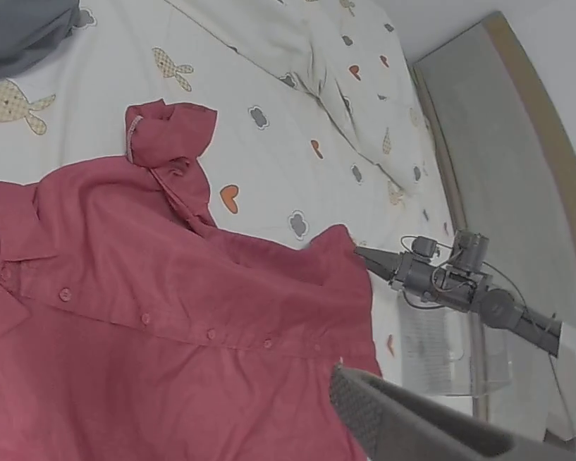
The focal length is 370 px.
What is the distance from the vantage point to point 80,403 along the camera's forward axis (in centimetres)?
27.5

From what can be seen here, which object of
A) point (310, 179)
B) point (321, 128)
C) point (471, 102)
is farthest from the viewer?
point (471, 102)

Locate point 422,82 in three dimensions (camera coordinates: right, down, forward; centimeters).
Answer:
(56.8, -56.9, 144.5)

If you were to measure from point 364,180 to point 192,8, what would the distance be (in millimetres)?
504

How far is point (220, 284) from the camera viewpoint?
16.52 inches

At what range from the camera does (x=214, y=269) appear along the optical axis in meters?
0.41

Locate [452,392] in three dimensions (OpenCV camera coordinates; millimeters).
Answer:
(430, 399, 912)

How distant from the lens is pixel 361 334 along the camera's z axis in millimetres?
653

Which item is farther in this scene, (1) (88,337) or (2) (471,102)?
(2) (471,102)

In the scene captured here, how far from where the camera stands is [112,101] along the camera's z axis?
405mm

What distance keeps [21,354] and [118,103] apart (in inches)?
12.68

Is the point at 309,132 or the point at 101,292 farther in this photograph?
the point at 309,132

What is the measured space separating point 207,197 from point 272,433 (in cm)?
31.6

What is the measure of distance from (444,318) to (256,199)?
0.68 m

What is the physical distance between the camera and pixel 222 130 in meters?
0.55

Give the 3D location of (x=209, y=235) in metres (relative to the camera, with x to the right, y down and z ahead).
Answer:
(-0.093, 0.006, 0.435)

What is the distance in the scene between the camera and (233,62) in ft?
2.04

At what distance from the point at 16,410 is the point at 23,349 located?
2.08 inches

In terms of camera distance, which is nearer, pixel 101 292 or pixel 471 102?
pixel 101 292

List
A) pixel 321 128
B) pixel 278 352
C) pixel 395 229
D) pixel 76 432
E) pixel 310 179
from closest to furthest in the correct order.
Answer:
pixel 76 432
pixel 278 352
pixel 310 179
pixel 321 128
pixel 395 229

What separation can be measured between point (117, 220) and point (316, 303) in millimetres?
300

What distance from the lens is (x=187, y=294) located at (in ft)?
1.29

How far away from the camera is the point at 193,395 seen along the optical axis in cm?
38.8
